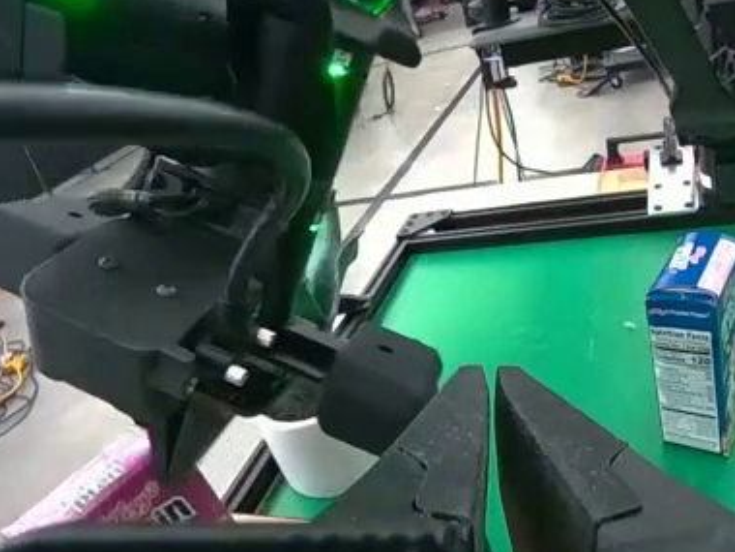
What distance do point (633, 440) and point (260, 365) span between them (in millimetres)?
288

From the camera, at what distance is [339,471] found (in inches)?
17.75

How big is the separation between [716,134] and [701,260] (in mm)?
258

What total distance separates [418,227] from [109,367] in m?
0.623

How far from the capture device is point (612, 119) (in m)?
3.224

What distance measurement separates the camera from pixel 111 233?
20.8 cm

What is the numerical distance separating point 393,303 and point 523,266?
14.5 cm

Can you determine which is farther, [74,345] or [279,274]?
[279,274]

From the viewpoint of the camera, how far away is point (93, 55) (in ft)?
0.552

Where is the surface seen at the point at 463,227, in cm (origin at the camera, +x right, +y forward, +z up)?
(12.1, 77.8, 6.0)

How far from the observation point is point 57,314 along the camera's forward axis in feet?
0.590

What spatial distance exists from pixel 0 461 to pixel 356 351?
7.987ft

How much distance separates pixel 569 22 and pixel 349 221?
226.0cm

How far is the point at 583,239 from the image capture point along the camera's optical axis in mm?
667

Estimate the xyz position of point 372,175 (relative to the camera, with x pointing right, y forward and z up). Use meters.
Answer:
(0.036, 3.635, 0.578)

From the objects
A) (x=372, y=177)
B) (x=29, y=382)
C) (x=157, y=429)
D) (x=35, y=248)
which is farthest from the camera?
(x=372, y=177)

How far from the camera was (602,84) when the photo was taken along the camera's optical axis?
371.8 cm

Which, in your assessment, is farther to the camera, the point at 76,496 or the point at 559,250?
the point at 559,250

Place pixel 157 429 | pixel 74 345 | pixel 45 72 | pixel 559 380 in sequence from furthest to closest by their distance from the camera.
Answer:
1. pixel 559 380
2. pixel 157 429
3. pixel 74 345
4. pixel 45 72

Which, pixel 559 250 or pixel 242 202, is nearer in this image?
pixel 242 202

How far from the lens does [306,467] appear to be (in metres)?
0.452

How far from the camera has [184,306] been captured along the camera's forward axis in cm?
18.9

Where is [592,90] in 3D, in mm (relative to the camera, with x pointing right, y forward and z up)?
(1371, 3693, 1130)
